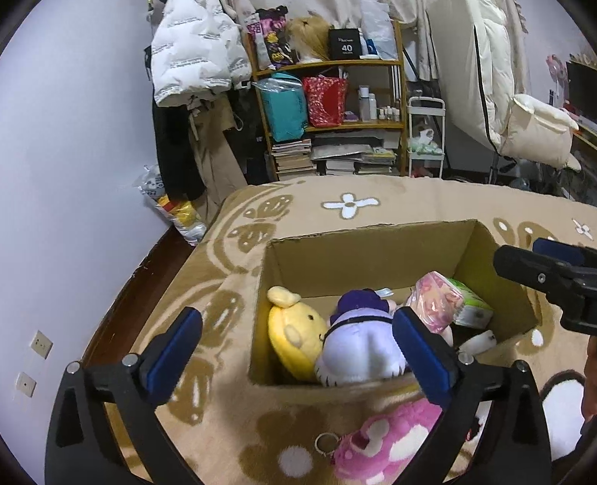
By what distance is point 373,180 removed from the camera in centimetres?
53.0

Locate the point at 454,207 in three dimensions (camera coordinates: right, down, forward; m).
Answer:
(0.327, -0.072, 0.409)

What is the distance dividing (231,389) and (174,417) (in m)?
0.09

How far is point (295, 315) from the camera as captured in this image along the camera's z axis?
0.20m

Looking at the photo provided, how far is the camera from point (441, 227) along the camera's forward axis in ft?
0.72

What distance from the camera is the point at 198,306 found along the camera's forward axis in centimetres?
32.7

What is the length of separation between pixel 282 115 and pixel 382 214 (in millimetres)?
771

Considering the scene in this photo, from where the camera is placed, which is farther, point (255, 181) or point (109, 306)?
point (255, 181)

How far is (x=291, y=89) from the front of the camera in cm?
86.2

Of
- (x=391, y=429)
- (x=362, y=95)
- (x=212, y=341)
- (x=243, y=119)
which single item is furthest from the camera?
(x=243, y=119)

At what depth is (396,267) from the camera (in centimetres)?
25.7

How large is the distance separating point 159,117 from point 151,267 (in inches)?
29.18

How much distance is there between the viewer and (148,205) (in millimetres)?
1010

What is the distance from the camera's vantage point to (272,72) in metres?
0.86

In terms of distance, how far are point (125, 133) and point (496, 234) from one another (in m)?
1.37

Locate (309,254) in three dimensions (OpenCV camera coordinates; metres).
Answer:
(0.012, 0.012, 0.243)

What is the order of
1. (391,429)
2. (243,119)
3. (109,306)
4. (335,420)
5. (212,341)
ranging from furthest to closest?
1. (243,119)
2. (109,306)
3. (212,341)
4. (335,420)
5. (391,429)

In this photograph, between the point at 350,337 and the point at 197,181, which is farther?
the point at 197,181

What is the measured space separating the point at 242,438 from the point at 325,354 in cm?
13.7

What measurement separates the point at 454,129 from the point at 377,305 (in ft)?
4.64

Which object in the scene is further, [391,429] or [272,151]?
[272,151]

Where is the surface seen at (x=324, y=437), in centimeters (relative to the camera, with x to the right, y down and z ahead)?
(2.6, 19.1, 17.0)

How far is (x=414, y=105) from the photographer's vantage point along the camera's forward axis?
0.85 meters
